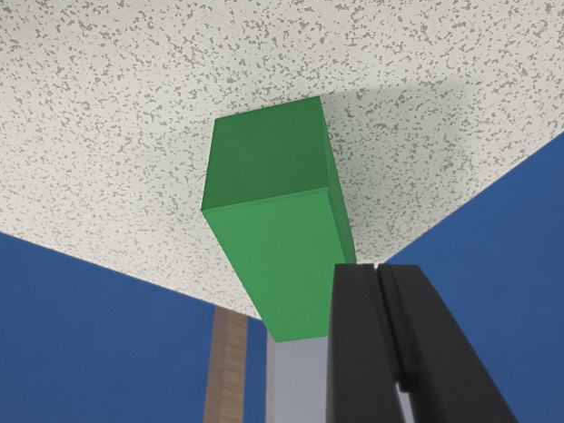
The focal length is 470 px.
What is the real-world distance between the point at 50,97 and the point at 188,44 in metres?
0.078

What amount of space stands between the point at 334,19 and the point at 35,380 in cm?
245.6

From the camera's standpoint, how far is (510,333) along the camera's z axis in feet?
6.198

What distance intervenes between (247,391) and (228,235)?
7.416ft

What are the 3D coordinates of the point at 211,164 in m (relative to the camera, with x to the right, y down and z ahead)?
(-0.033, -0.022, 0.217)

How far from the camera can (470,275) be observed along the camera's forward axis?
1.597m

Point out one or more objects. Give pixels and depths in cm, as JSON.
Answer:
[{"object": "block", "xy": [280, 212], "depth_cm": 19.7}]

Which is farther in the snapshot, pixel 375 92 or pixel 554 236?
pixel 554 236

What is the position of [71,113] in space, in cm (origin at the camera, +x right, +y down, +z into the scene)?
(-10.8, -5.0, 24.1)

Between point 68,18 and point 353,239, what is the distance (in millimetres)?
206

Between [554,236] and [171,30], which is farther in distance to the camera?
[554,236]

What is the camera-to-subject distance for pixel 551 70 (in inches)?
8.85

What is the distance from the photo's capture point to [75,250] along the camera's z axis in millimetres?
323

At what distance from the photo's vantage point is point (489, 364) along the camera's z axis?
2.090 m

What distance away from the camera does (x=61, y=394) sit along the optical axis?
7.556 feet

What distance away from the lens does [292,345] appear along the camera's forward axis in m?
1.580

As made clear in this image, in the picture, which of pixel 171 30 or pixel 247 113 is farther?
pixel 247 113

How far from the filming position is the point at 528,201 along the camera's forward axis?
1.336 m
